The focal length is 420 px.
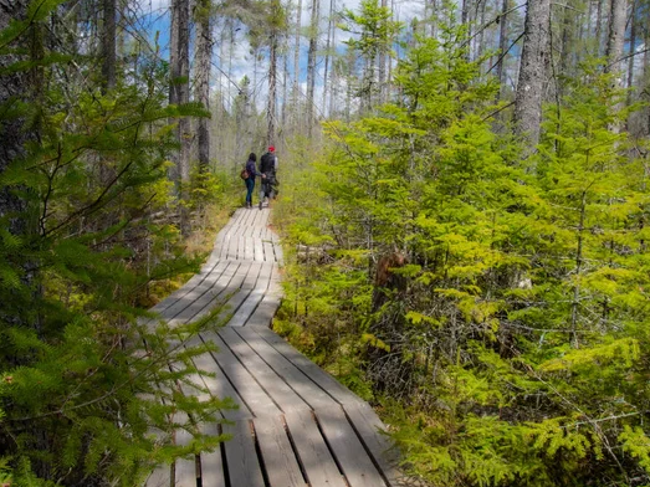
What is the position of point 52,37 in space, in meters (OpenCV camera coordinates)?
(-1.49, -1.13, 2.31)

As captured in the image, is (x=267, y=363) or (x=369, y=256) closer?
(x=267, y=363)

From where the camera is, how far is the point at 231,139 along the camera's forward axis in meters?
44.7

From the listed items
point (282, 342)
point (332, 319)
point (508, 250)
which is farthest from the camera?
point (332, 319)

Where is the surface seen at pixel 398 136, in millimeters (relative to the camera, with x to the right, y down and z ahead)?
(779, -1144, 4531)

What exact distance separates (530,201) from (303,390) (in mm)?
2165

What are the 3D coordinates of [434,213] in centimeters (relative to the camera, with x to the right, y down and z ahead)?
(96, -27, 375)

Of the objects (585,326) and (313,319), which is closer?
(585,326)

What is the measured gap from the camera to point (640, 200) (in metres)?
2.53

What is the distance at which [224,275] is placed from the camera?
7.33m

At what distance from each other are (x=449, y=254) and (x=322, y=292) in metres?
1.96

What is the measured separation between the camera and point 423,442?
235 centimetres

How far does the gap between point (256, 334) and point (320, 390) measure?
1515 millimetres

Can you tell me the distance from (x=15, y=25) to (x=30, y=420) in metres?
1.23

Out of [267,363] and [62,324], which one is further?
[267,363]

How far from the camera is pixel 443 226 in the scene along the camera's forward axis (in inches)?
128

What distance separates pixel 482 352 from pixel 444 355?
2.14 ft

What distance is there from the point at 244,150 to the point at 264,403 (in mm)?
37919

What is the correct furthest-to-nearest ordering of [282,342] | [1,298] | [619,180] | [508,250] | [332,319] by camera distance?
1. [332,319]
2. [282,342]
3. [508,250]
4. [619,180]
5. [1,298]

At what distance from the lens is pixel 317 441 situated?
2734 millimetres

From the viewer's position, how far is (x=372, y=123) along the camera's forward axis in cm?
401

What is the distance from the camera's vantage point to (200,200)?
1314 centimetres

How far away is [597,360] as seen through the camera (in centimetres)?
251
